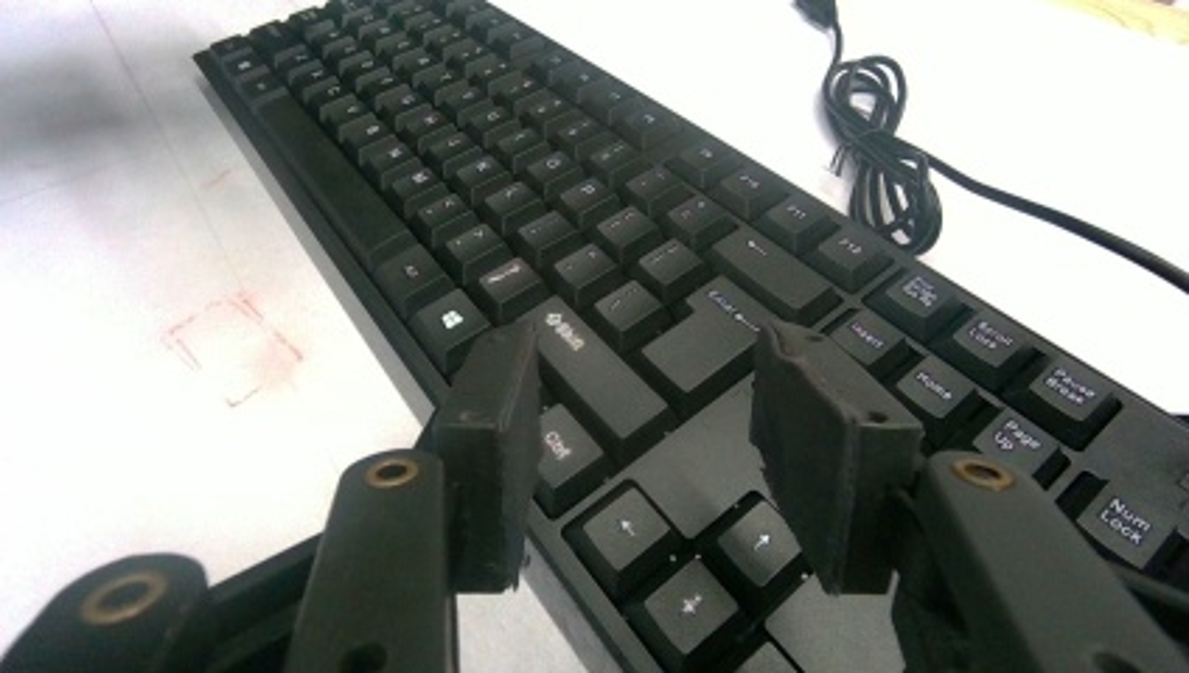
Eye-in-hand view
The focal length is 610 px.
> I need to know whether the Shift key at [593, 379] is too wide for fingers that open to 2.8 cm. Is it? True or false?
False.
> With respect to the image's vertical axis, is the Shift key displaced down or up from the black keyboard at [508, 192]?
down
